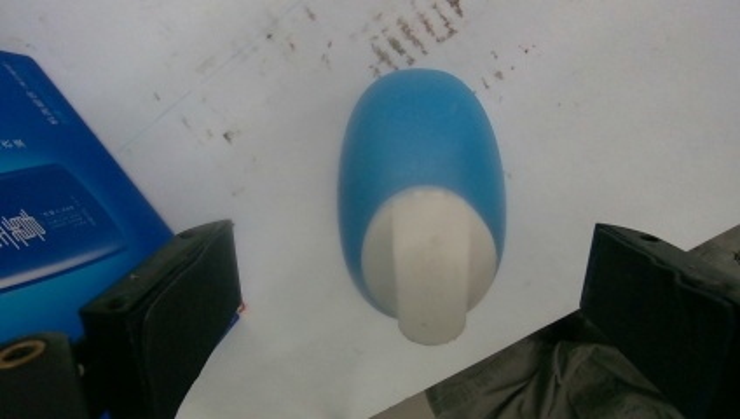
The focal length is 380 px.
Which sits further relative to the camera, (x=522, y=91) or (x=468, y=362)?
(x=468, y=362)

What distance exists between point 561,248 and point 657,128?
0.339 feet

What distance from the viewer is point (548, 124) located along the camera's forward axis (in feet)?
0.855

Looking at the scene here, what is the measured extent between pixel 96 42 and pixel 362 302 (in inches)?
10.67

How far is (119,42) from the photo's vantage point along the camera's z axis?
0.265 meters

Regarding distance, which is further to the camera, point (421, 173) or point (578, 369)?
point (578, 369)

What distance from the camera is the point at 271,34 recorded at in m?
0.258

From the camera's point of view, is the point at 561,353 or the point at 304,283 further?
the point at 561,353

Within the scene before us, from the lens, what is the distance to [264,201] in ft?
0.941

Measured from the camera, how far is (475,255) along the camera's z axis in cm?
8.7

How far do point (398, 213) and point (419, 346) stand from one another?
0.815 feet

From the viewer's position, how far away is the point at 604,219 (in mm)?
274

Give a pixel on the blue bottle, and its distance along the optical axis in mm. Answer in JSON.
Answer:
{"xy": [419, 166], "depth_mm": 104}

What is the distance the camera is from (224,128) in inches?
10.85

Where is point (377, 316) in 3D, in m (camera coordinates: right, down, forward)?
(0.006, 0.086, 0.304)

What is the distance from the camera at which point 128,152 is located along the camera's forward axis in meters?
0.285

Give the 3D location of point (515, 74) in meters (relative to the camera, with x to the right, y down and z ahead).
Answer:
(0.098, -0.091, 0.254)

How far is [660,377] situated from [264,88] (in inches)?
10.33
